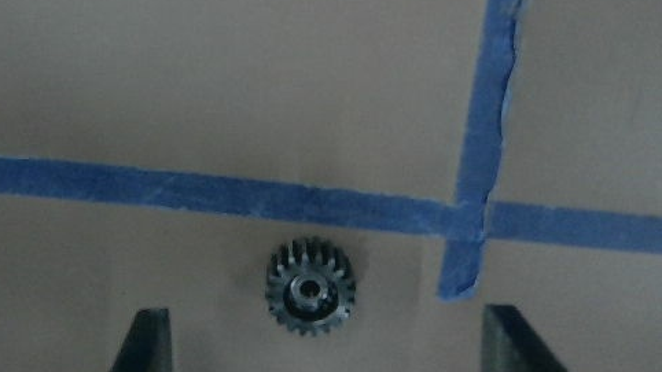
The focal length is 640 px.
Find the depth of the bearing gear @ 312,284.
16cm or so.

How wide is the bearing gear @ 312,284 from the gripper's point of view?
It's about 2cm across.

